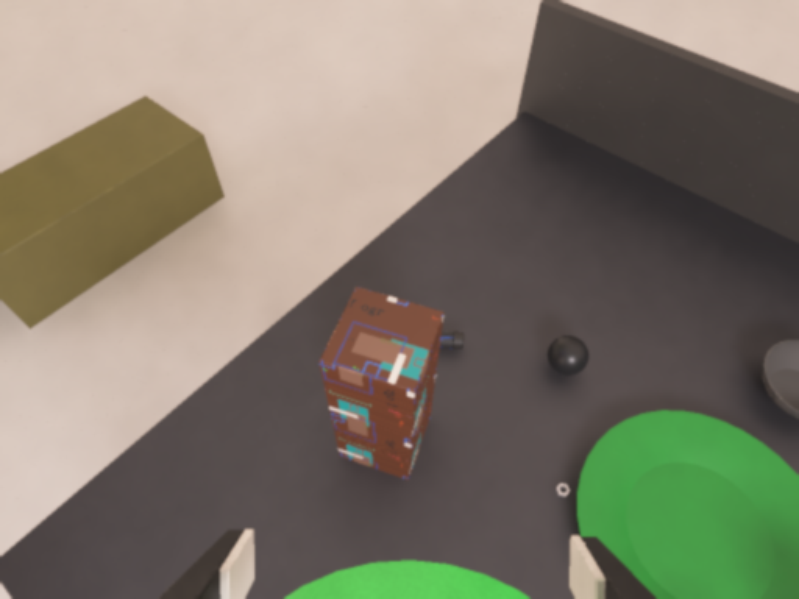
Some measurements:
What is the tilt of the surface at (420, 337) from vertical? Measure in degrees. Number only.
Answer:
90
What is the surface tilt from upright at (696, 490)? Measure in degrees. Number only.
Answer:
90
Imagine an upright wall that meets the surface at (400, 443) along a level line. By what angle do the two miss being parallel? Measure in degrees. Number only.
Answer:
0
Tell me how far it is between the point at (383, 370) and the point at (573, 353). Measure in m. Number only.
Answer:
0.25
